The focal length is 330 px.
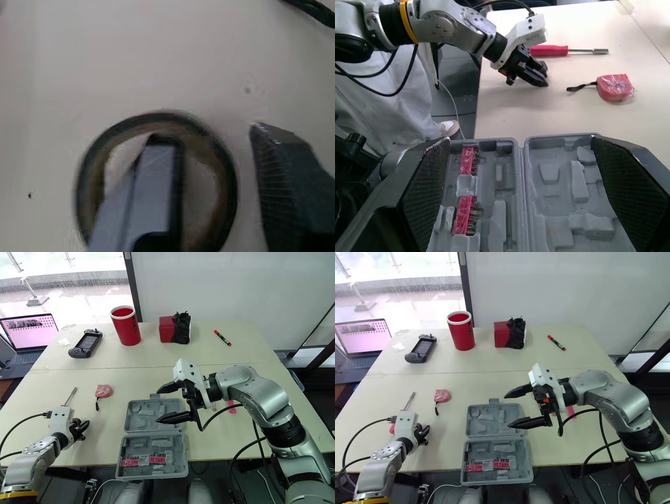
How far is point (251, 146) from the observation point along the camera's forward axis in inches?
3.91

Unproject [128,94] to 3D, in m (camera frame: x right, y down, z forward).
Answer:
(-0.013, -0.011, 0.109)

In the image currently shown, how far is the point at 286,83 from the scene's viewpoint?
10.5 centimetres

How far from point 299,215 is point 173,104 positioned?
0.056m

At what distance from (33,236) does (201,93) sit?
67 mm

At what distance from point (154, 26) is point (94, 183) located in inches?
2.30

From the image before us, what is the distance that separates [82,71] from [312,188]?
0.270ft

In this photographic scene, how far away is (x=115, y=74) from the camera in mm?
112

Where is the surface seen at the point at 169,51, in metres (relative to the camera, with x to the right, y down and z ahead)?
(0.001, -0.026, 0.112)

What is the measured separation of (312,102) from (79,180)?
7.5 cm

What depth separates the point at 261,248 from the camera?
0.089 meters

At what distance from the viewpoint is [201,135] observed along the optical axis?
96mm

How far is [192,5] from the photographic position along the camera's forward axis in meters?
0.117

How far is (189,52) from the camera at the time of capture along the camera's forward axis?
0.366 ft

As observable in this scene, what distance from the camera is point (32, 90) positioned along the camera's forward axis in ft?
0.373

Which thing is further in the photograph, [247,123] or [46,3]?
[46,3]

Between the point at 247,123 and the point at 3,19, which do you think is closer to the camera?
the point at 247,123

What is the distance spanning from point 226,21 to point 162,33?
0.023m

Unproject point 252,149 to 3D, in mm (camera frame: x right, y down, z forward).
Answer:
(26, 7, 99)

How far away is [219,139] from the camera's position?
10.1cm
